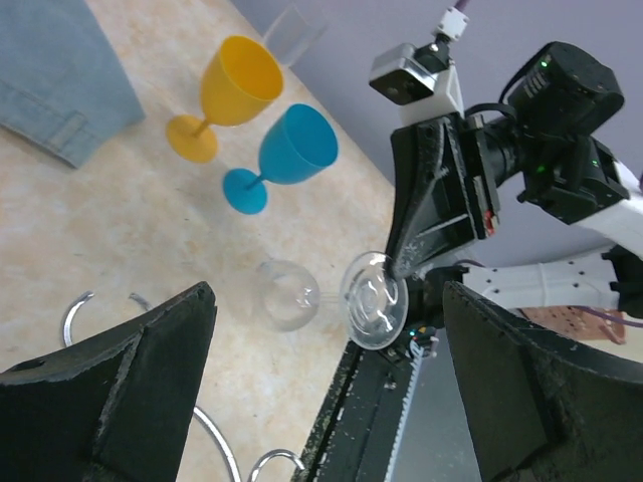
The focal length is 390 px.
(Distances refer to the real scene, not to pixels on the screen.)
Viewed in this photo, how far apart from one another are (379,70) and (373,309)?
0.180 m

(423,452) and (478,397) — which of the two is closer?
(478,397)

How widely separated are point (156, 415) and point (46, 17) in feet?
1.747

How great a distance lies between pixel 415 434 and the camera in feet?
2.104

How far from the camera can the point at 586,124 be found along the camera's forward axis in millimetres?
314

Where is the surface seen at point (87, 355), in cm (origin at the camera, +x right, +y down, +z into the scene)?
(-4.9, 2.4, 8.0)

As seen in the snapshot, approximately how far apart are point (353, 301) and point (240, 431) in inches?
11.74

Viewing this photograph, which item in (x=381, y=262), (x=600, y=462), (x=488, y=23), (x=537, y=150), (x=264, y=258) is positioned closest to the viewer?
(x=600, y=462)

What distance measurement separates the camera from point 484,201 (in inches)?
11.84

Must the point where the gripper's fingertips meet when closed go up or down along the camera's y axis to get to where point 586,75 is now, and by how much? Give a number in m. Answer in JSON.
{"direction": "up", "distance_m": 0.141}

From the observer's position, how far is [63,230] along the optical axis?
1.353ft

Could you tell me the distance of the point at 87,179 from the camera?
1.460ft

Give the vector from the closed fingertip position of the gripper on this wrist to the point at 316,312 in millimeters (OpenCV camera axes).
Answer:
(-16, 89, 449)

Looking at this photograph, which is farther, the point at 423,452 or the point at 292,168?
the point at 423,452

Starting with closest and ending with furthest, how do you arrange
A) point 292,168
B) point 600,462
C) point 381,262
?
point 600,462
point 381,262
point 292,168

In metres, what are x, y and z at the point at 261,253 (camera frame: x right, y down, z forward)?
(-0.094, 0.017, 0.568)

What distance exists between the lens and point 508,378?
9.3cm

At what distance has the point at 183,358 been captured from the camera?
116 mm

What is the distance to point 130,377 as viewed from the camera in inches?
3.39

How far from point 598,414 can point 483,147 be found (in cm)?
26.2

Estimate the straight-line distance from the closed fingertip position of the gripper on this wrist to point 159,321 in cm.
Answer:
6.5

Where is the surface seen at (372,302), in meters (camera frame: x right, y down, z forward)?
(0.031, 0.042, 0.270)

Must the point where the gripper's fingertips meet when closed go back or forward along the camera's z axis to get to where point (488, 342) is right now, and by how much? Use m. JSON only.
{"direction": "back", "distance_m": 0.045}

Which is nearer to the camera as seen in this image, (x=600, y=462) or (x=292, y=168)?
(x=600, y=462)

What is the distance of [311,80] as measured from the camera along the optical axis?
2.672 ft

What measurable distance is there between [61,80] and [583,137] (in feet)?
1.748

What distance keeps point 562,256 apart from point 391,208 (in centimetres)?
40.0
